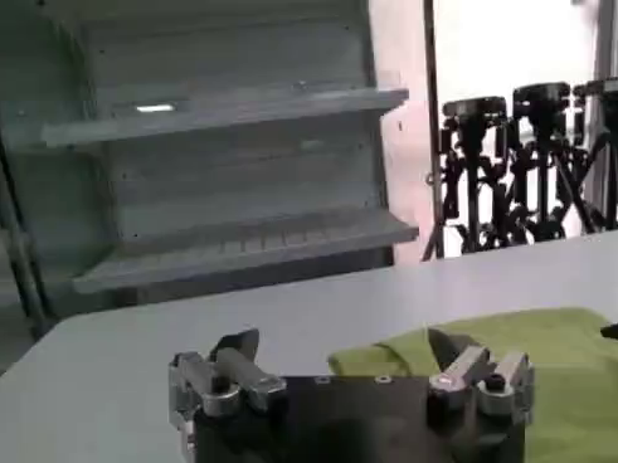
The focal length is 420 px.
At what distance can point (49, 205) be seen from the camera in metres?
1.01

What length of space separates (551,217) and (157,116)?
1.26 m

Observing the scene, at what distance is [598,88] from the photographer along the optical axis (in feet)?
4.42

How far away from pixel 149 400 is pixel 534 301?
441mm

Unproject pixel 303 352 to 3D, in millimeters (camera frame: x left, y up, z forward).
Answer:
(5, -130, 443)

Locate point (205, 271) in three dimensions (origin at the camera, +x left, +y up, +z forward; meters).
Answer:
(0.262, -0.101, 1.064)

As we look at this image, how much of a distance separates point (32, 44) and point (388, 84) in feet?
3.39

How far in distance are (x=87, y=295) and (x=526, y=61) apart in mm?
1788

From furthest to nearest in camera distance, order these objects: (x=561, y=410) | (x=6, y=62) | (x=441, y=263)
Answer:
(x=6, y=62)
(x=441, y=263)
(x=561, y=410)

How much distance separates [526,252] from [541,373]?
370 millimetres

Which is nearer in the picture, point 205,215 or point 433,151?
point 433,151

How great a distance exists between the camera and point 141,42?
1299 millimetres

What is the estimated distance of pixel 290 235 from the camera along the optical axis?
3.925 ft

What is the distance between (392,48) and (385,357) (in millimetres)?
1311

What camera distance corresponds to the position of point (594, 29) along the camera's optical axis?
1.68 m

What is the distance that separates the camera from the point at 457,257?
0.67 m

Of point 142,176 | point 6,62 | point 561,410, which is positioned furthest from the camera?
point 142,176

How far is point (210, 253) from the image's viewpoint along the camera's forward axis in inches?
44.36

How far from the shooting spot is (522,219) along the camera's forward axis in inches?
50.20

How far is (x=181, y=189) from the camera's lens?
1367 millimetres

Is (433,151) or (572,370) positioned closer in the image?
(572,370)

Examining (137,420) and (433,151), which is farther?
(433,151)

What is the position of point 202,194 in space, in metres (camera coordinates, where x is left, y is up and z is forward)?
(0.351, 0.122, 1.378)
